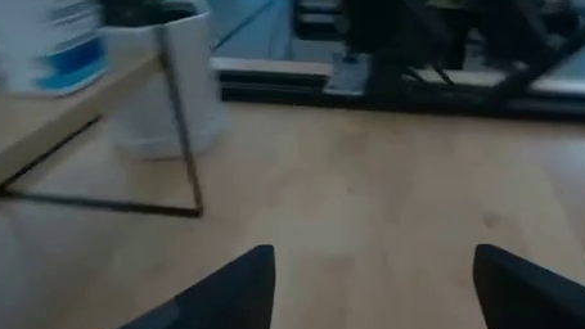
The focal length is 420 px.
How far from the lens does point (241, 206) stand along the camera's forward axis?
0.40 metres

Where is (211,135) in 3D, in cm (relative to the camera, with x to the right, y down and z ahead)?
(-9.1, -3.2, 49.2)

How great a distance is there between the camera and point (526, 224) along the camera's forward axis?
1.142 ft

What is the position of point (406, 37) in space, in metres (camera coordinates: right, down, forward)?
(0.060, -0.065, 0.215)

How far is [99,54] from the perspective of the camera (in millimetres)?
264

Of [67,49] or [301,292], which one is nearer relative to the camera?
[67,49]

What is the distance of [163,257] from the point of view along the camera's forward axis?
340 millimetres

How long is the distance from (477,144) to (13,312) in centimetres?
46.6

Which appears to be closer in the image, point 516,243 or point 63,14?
point 63,14

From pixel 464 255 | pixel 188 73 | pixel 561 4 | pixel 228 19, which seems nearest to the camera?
pixel 561 4

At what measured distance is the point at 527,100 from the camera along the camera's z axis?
54.2cm

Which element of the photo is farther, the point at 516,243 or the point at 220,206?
the point at 220,206

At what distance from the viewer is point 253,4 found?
4064 millimetres

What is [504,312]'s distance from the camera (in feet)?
0.27

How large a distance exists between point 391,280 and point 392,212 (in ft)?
0.28

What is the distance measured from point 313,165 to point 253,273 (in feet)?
1.20

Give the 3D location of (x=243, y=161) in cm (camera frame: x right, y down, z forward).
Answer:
(-5.2, -0.3, 46.8)

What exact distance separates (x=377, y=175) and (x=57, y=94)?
28.9 centimetres

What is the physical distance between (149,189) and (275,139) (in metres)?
0.16

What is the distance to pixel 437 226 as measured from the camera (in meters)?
0.35

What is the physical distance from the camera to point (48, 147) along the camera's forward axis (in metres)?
0.21

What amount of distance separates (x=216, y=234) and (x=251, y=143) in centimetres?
16.6

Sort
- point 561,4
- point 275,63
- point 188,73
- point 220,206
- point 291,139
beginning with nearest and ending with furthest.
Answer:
point 561,4 < point 220,206 < point 188,73 < point 291,139 < point 275,63
